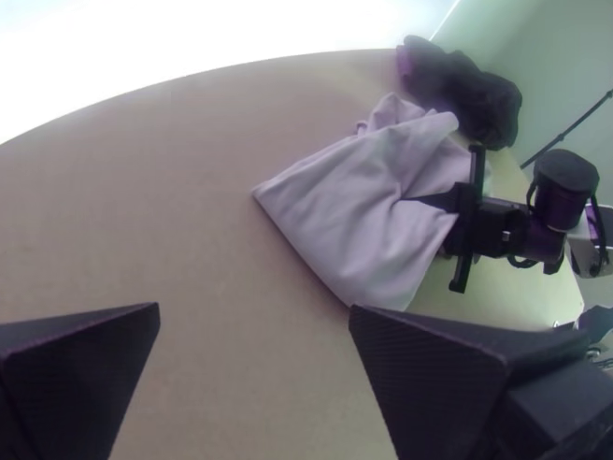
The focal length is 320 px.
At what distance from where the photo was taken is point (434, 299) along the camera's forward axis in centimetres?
37.2

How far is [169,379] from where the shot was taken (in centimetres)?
23.3

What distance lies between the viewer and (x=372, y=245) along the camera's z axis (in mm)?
311

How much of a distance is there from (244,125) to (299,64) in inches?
6.96

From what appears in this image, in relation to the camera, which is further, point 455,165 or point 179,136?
point 455,165

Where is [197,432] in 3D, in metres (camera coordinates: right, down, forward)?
(-0.085, 0.173, 0.223)

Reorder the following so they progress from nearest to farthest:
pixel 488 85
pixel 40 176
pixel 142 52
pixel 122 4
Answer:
pixel 40 176 < pixel 122 4 < pixel 142 52 < pixel 488 85

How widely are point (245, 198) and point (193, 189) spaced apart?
54mm

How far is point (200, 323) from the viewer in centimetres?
26.3

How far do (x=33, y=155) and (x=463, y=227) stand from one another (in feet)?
1.589

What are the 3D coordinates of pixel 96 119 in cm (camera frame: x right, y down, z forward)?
(-23.7, -13.1, 29.9)

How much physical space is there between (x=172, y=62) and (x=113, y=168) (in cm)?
21.5

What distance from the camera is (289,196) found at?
31.7 cm

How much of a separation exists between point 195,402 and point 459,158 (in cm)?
40.2

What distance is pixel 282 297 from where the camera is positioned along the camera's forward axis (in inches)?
11.86

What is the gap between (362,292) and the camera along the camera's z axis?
29.5cm

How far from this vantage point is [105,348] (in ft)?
0.214

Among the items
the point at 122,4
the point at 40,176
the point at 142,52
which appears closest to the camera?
the point at 40,176

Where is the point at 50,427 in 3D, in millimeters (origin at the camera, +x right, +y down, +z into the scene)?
(-49, 41, 40)

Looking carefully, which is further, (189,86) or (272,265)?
(189,86)

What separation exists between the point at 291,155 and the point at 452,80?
1.229 ft

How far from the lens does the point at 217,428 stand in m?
0.231

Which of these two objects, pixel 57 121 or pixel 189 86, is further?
pixel 189 86
